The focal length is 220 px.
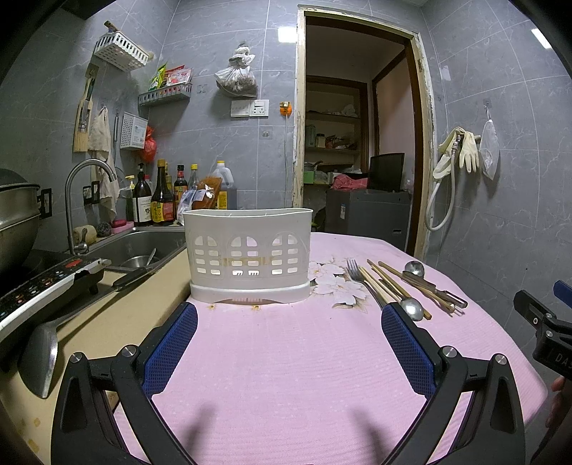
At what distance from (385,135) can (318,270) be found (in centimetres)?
184.2

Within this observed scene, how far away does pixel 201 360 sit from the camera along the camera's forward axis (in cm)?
18.4

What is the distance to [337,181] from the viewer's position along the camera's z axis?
198.3cm

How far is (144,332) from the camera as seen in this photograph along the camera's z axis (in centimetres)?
20.6

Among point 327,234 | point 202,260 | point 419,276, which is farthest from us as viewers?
point 327,234

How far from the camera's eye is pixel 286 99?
0.85 meters

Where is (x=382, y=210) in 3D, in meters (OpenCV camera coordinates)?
(0.637, -0.205, 1.363)

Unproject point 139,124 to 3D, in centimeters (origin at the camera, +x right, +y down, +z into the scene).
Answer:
(-63.4, -50.0, 68.4)

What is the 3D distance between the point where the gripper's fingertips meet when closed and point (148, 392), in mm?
94

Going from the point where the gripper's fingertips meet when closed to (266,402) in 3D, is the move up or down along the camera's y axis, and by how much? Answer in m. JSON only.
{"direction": "down", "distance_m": 0.098}

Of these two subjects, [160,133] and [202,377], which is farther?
[160,133]

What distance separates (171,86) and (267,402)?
3.636 ft

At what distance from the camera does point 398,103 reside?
4.488 feet

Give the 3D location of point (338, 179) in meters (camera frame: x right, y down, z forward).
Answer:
(0.478, -0.581, 1.984)

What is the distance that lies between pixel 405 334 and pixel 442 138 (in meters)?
1.28

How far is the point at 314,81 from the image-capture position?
1.86 metres

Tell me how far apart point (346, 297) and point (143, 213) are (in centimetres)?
81.4

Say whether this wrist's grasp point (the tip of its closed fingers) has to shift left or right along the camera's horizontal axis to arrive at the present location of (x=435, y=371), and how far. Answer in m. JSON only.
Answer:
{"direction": "right", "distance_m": 0.053}

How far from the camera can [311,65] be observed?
1.75 m

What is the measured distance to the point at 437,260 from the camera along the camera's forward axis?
3.418 feet

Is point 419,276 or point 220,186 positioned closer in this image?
point 419,276

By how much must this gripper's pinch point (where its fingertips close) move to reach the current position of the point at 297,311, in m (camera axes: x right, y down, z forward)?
(0.014, 0.060, 0.157)

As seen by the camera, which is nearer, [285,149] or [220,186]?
[220,186]

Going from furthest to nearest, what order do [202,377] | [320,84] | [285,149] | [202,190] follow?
1. [320,84]
2. [285,149]
3. [202,190]
4. [202,377]

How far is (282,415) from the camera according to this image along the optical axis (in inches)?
5.21

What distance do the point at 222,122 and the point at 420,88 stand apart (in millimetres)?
1107
